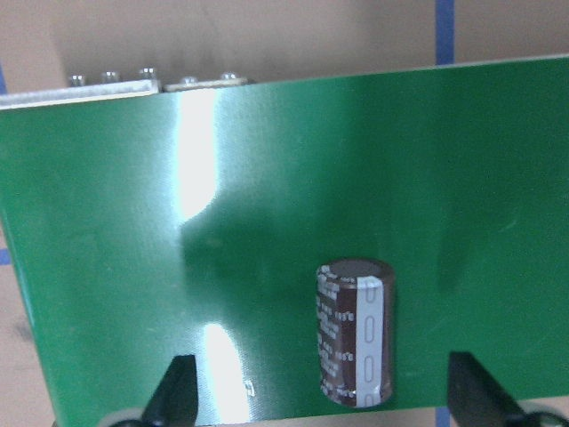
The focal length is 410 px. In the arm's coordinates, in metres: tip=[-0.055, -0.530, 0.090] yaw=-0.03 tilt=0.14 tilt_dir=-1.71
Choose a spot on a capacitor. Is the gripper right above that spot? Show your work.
Capacitor: pixel (356, 293)
Where the gripper would land: (316, 342)
Gap right in the image ~ 0.014 m
Gap up in the image ~ 0.027 m
Image right, in the arm's axes = (cos(yaw), sin(yaw)) = (cos(-0.03), sin(-0.03)) = (1.000, -0.030)
Image up, in the arm's axes = (-sin(yaw), cos(yaw)) = (0.030, 1.000)
Move = gap right * image right + gap up * image up = 0.014 * (1.000, -0.030) + 0.027 * (0.030, 1.000) = (0.015, 0.027) m
Target = tip + move = (-0.055, -0.530) + (0.015, 0.027) = (-0.040, -0.503) m
Distance to move = sqrt(0.015**2 + 0.027**2) = 0.031 m
Lined up (within 0.02 m)? 0.031 >= 0.02, so no
